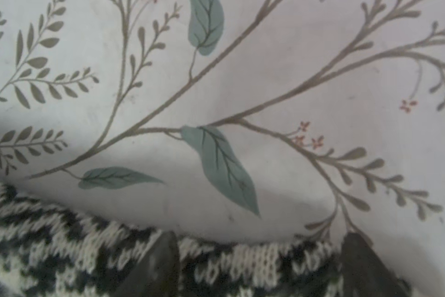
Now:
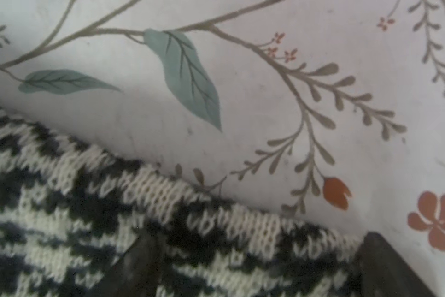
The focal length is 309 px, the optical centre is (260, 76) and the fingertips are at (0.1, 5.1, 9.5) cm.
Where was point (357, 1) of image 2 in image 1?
[377, 86]
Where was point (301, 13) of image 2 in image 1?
[323, 102]
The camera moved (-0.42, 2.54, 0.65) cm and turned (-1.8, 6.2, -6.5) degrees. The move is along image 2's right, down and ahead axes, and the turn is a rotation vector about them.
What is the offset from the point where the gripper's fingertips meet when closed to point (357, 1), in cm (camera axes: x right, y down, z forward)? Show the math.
Match in image 1: (377, 86)
Lens distortion: small
With the camera's turn undone = (377, 86) rotated by (1.8, -6.2, 6.5) degrees = (339, 87)
Shift in y = 87 - 1 = 86 px
Pixels from centre = 87 - 76 = 11 px
Depth = (focal length · move down - pixels from centre · move ahead) / shift = (309 · 2.54 - 11 · 0.65) / 86 = (784.86 - 7.15) / 86 = 777.71 / 86 = 9.0 cm
Right of the camera ≈ 2.8 cm
Down from the camera ≈ -2.0 cm
Offset = (right, down, depth) - fingertips = (2.8, -2.0, 9.0) - (0.1, 5.1, 9.5) = (2.7, -7.1, -0.5) cm
Between the fingers? no
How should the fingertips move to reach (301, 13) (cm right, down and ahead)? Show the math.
Match in image 1: (323, 102)
Lens distortion: small, but non-square pixels can throw off triangulation
Depth ≈ 10.0 cm
Right of the camera = (x - centre x) · depth / focal length = (301 - 260) · 10.0 / 309 = 1.3 cm
Down from the camera = (y - centre y) · depth / focal length = (13 - 76) · 10.0 / 309 = -2.0 cm
Offset = (right, down, depth) - fingertips = (1.3, -2.0, 10.0) - (0.1, 5.1, 9.5) = (1.2, -7.1, 0.5) cm
Between the fingers? no
